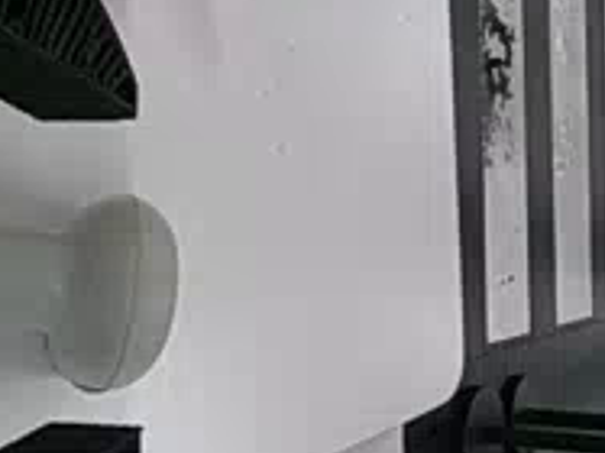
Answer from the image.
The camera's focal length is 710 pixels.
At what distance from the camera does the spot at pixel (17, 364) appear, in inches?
11.0 in.
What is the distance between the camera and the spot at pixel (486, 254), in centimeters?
240.9 cm.
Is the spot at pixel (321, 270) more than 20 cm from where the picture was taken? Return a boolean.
True
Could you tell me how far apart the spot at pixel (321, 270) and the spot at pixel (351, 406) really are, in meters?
0.091 m.
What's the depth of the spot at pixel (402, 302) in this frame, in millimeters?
489 mm.
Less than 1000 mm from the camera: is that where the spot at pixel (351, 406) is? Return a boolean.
True
